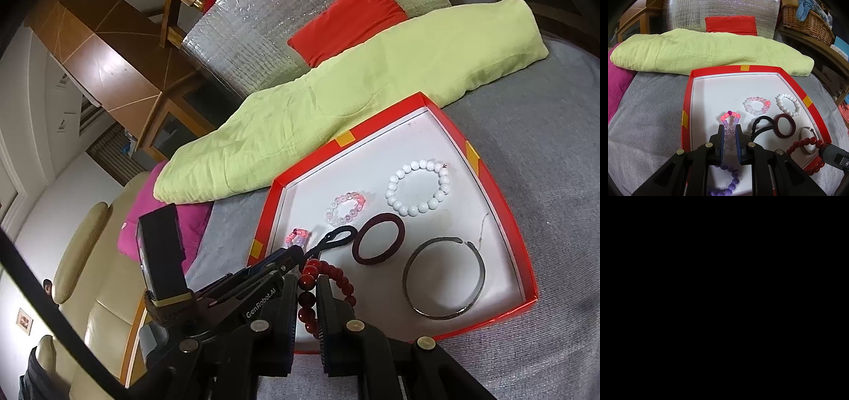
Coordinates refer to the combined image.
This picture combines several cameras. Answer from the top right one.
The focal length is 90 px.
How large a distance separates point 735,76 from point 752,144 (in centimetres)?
18.2

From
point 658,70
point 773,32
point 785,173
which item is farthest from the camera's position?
point 773,32

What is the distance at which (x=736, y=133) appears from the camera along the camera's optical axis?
4.09 inches

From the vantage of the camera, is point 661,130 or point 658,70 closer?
point 661,130

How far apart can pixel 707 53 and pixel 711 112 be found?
0.153 meters

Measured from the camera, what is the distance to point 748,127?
139mm

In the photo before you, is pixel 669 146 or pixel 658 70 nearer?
pixel 669 146

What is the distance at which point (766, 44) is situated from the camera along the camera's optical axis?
0.291 m

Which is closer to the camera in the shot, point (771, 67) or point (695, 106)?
point (695, 106)

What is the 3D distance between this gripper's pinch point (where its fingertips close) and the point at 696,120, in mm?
55

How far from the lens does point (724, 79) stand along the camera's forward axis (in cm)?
21.9

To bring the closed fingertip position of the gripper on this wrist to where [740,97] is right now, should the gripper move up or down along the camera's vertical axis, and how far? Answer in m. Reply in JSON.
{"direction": "up", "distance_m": 0.046}

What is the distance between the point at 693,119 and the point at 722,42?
8.82 inches

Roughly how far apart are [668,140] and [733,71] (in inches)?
8.27

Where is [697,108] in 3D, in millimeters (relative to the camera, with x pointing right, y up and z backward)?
(-55, -9, -160)

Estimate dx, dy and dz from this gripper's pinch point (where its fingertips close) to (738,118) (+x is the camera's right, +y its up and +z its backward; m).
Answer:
(0.015, 0.012, -0.005)

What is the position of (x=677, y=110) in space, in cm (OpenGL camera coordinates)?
(-9.9, -1.3, -15.9)

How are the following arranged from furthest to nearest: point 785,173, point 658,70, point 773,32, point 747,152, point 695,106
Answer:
point 773,32 → point 658,70 → point 695,106 → point 747,152 → point 785,173

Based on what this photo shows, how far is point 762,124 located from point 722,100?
0.086 m

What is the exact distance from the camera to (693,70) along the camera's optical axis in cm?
19.9

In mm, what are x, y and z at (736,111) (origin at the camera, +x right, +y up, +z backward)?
(14, -14, -159)

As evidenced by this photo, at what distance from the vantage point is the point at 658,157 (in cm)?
9.5

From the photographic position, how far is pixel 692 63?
20.4 cm

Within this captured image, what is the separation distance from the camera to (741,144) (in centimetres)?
8.0

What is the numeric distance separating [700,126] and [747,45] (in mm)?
269

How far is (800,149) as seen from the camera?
0.359 ft

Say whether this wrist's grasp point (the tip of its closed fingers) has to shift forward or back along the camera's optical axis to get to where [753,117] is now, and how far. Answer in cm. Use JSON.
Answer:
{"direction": "forward", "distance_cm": 2.1}
